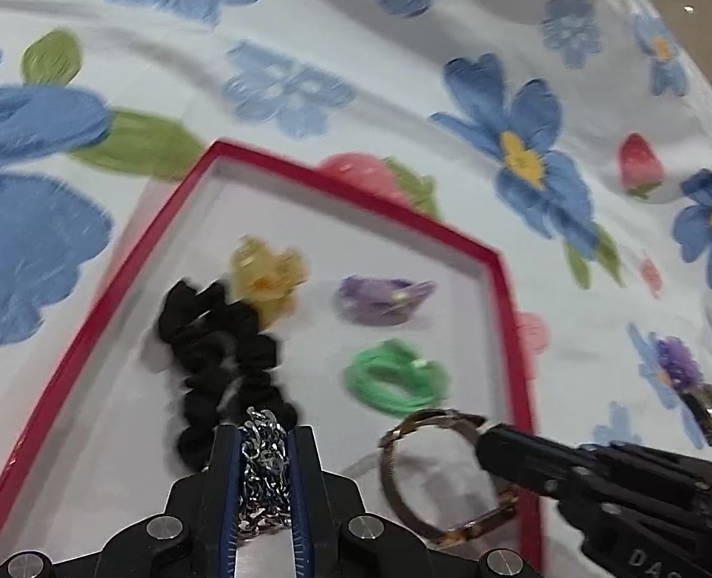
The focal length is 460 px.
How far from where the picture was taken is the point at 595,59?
1.733ft

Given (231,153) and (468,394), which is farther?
(231,153)

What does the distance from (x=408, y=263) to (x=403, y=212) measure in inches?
1.34

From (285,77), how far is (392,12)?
0.173 meters

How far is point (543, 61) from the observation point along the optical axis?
1.698ft

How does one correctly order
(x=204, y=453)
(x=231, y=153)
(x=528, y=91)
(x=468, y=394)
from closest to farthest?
(x=204, y=453), (x=468, y=394), (x=231, y=153), (x=528, y=91)

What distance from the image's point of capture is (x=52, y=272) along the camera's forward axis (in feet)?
0.564

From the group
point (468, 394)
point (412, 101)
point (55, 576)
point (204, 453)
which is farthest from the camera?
point (412, 101)

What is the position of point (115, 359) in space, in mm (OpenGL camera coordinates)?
(-98, -29, -167)

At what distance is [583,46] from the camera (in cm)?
51.6

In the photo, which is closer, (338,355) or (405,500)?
(405,500)

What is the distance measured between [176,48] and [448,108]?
0.977 feet

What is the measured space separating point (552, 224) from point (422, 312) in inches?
11.16

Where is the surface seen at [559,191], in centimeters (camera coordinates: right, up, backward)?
(27.0, 12.8, -54.6)

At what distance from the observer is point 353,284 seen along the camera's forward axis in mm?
247

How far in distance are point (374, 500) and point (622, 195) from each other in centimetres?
66.9

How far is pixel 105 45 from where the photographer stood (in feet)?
0.924

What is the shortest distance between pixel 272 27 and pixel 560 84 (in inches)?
15.56

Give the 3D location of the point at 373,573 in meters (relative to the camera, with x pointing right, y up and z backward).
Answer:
(0.005, -0.048, -0.066)

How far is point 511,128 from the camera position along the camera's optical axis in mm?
533

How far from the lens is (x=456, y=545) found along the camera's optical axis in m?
0.177

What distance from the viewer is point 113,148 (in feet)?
0.779

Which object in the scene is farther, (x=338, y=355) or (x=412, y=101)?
(x=412, y=101)
